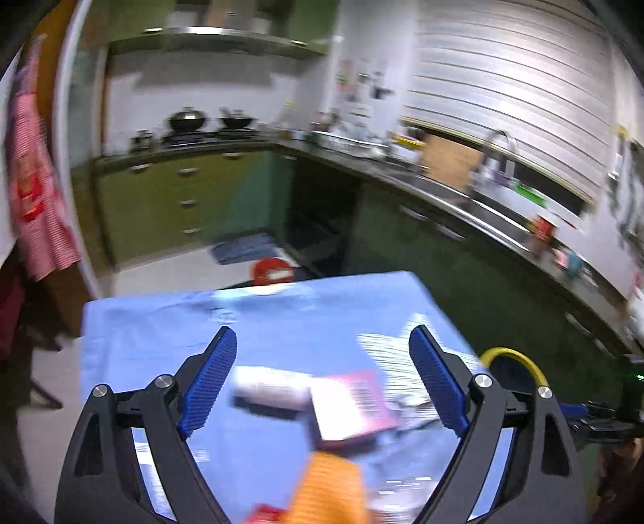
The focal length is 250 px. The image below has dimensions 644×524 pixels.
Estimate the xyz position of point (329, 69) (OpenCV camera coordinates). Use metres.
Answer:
(0.084, -1.644, 1.603)

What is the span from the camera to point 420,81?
124.3 centimetres

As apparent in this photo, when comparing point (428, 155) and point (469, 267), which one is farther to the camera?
point (428, 155)

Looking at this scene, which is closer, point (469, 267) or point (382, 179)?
point (469, 267)

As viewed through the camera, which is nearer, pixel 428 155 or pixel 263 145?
pixel 428 155

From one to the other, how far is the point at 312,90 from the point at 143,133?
1452mm

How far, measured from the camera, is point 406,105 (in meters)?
1.403

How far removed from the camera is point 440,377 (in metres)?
0.077

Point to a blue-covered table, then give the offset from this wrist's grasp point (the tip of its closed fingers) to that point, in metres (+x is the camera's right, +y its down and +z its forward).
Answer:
[161, 343], offset (-0.236, 0.081, 0.172)

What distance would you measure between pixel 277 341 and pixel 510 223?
4.054 ft

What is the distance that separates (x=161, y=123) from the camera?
4.594 ft

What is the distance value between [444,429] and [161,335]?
1.428 ft

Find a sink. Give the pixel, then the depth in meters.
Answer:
[475,206], 1.038 meters

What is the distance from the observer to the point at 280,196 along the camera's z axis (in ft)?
5.729

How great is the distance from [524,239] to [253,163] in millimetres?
1715

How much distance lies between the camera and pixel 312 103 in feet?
6.055

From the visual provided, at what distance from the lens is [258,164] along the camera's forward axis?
1654 mm

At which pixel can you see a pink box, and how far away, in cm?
(354, 407), 23.2 cm

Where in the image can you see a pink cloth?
(36, 181)

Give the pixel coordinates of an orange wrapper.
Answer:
(330, 488)

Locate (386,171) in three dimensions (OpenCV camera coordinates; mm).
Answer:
(358, -509, 1238)

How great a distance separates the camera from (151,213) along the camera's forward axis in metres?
1.339
